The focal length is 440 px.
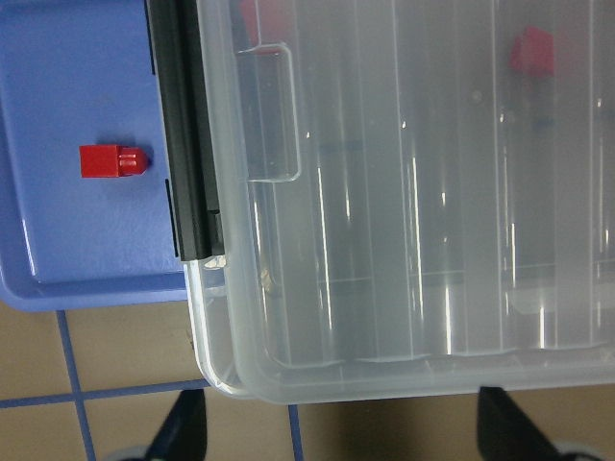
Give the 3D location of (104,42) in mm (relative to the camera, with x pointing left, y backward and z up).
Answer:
(205, -439, 186)

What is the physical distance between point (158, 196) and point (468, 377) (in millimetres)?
338

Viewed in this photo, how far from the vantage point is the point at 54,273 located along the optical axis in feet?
1.548

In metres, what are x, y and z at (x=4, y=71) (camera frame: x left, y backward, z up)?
(0.308, -0.442, 0.159)

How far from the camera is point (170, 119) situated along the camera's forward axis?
28.0cm

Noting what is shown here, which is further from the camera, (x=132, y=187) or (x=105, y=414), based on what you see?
(x=105, y=414)

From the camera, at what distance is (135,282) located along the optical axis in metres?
0.466

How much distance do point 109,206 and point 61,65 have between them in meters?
0.147

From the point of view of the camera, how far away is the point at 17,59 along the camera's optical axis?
1.446 feet

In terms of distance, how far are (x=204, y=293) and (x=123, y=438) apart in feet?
1.027

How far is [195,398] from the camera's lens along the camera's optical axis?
0.445ft

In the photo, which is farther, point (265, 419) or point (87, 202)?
point (265, 419)

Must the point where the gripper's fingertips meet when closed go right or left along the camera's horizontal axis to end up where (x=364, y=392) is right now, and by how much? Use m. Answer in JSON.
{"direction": "right", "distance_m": 0.024}

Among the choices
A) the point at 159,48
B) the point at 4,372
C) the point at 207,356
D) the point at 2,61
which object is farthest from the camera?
the point at 4,372

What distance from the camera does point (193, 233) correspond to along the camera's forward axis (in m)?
0.290

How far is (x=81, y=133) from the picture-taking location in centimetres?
45.2

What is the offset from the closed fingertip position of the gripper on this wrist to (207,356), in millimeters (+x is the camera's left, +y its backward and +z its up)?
(83, -144, -28)

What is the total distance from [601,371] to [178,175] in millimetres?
298

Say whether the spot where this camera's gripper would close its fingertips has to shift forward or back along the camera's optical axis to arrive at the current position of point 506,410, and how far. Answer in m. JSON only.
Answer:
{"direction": "back", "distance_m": 0.034}

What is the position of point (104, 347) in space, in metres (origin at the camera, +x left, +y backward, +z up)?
(0.227, -0.487, -0.128)

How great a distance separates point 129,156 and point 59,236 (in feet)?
0.403

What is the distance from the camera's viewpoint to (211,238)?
0.296 metres

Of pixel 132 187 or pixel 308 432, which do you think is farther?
pixel 308 432

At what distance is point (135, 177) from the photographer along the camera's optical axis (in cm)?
45.7

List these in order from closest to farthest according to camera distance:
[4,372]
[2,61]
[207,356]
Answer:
1. [207,356]
2. [2,61]
3. [4,372]

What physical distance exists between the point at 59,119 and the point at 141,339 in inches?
9.64

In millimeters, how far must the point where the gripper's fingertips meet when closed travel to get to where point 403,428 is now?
384
